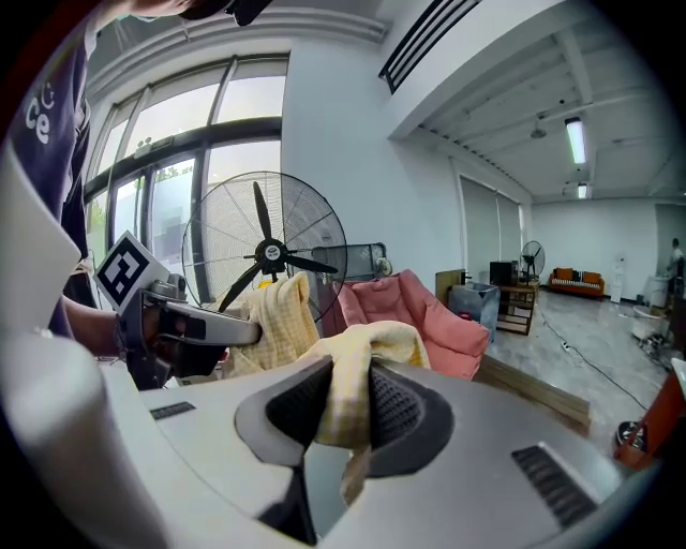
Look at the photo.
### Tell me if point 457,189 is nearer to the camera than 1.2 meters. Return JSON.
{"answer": false}

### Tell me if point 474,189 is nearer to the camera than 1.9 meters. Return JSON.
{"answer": false}

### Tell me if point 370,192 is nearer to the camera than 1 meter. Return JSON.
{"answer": false}

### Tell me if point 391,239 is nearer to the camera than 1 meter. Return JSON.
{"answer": false}

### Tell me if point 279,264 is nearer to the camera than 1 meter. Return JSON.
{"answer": true}

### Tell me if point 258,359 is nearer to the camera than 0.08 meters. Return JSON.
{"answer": false}

